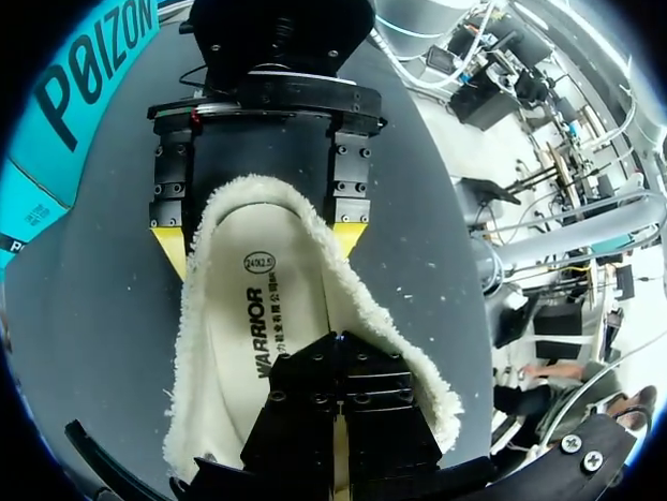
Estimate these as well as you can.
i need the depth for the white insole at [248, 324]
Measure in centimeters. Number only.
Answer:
10.8
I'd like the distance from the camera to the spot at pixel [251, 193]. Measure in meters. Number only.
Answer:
0.109
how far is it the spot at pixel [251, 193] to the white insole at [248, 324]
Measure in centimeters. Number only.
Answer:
6.8
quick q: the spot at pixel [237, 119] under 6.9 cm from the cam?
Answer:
no
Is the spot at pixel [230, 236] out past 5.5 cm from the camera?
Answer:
yes
